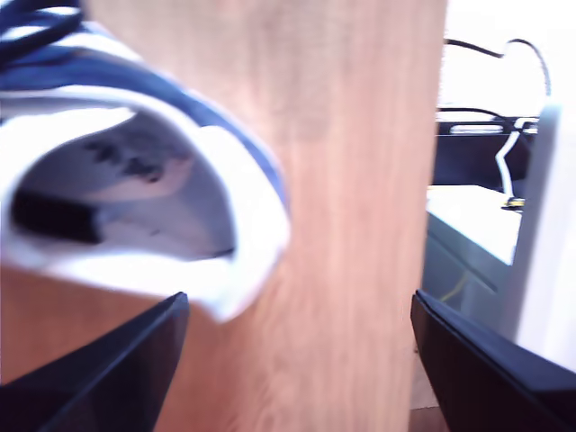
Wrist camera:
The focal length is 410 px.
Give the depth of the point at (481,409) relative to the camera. ~9.4 centimeters.
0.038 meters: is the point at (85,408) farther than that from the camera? Yep.
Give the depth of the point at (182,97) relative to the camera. ~17.6 centimeters.
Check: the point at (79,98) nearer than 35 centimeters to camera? Yep.
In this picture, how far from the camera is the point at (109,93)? ~15.7 centimeters.
